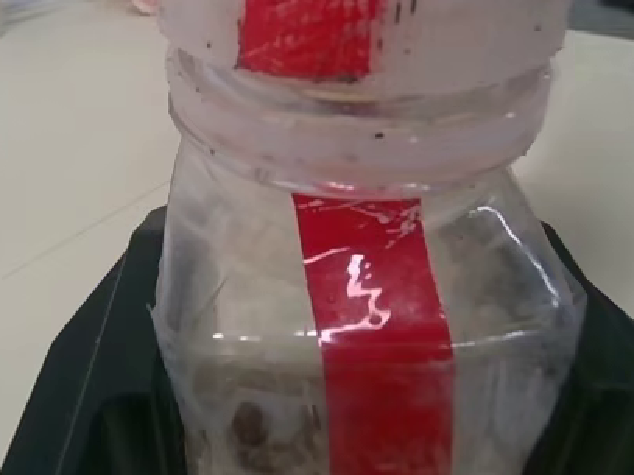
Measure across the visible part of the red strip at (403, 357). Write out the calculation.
Actual span ≈ 1.2 cm
Edge pixels: (325, 367), (450, 351)
Span in pixels = sqrt((450 - 325)^2 + (367 - 351)^2) = 126 px
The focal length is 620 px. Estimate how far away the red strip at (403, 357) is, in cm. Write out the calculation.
Depth = focal length * actual span / span in pixels = 620 * 1.2 / 126 = 5.9 cm
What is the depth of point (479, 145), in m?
0.06
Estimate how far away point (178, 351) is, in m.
0.06
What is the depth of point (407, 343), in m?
0.06
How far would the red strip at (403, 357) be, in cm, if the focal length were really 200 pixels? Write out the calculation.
Depth = focal length * actual span / span in pixels = 200 * 1.2 / 126 = 1.9 cm
